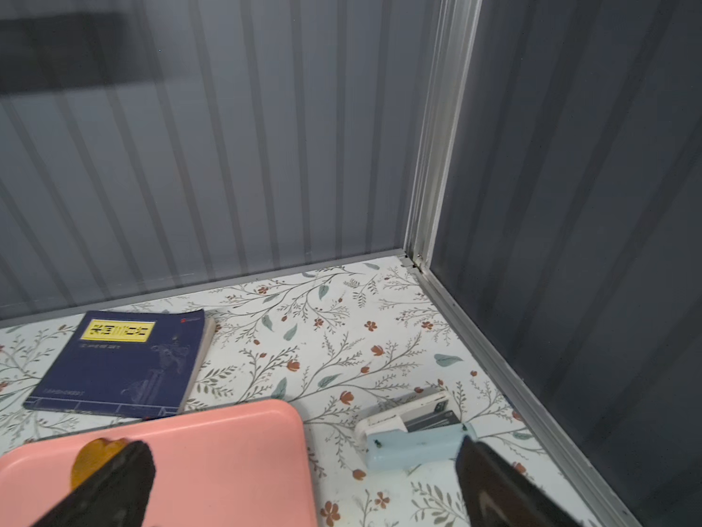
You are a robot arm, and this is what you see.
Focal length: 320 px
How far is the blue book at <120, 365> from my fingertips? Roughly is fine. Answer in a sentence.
Measured at the fingertips, my distance to the blue book at <120, 365> is 37 centimetres.

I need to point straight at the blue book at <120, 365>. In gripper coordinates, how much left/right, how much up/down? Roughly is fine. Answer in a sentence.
The in-plane displacement from the gripper axis to the blue book at <120, 365> amounts to 23 centimetres left and 17 centimetres down.

